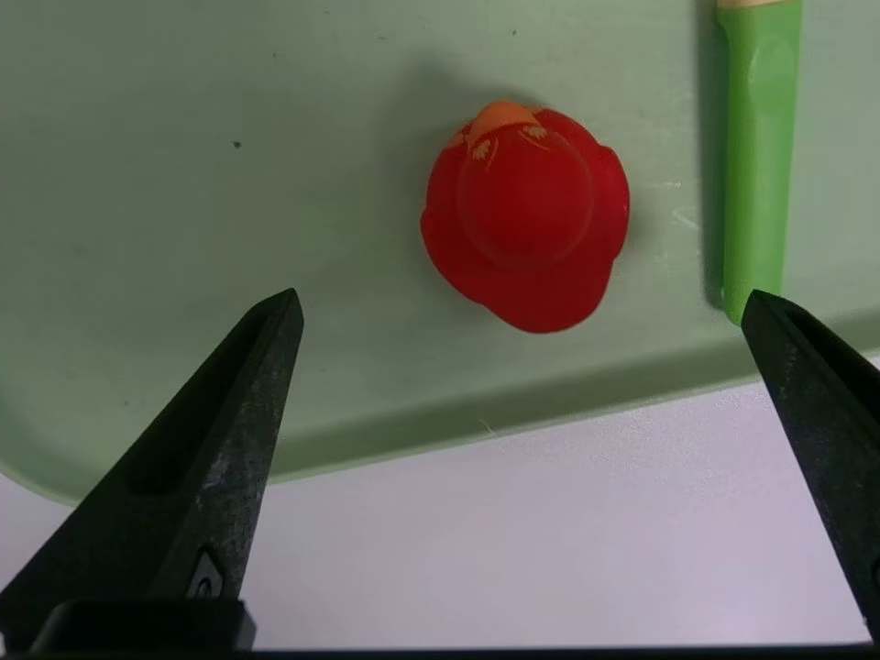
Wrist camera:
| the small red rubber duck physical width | 0.047 metres |
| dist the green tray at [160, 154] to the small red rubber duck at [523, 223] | 0.090 metres |
